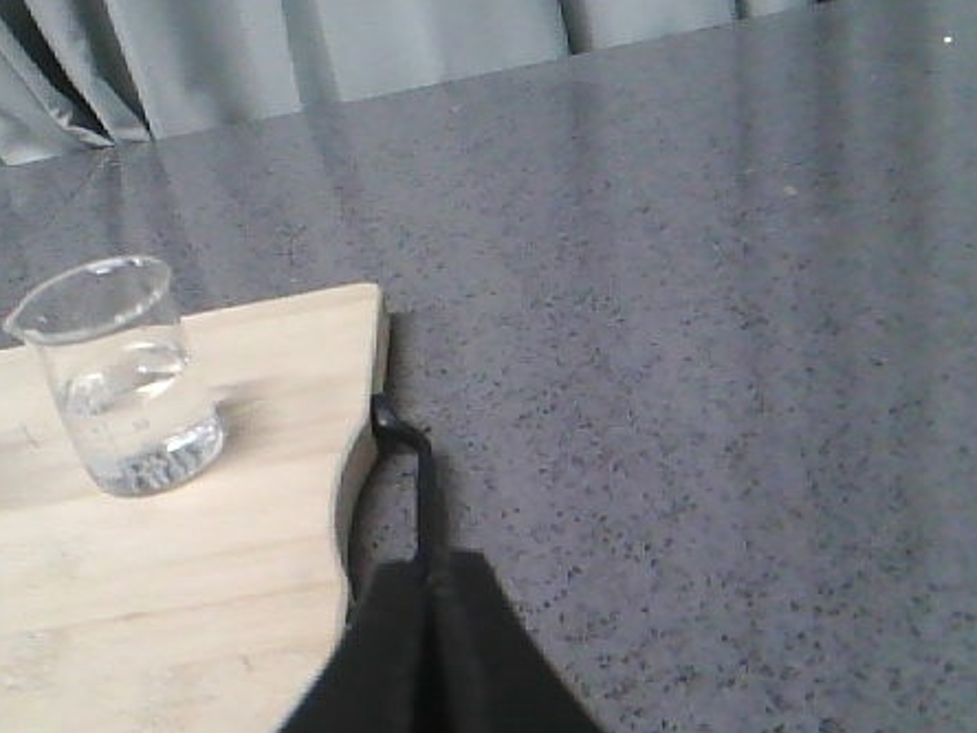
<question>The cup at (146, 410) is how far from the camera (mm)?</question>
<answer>about 332 millimetres</answer>
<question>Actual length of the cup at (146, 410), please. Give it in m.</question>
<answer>about 0.077 metres</answer>
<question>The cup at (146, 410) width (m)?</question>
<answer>about 0.042 metres</answer>
